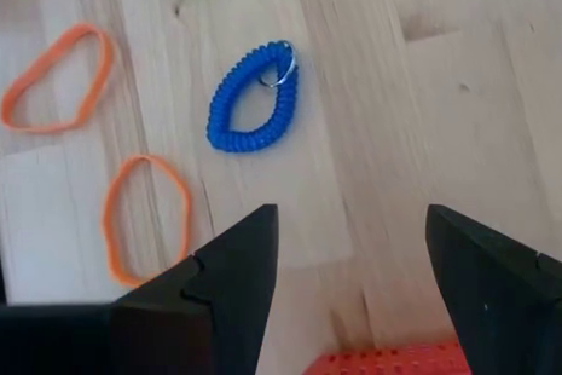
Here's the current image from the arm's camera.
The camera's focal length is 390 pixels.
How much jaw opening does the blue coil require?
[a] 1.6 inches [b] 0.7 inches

a

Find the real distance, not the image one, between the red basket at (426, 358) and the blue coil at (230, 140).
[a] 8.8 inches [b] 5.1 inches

b

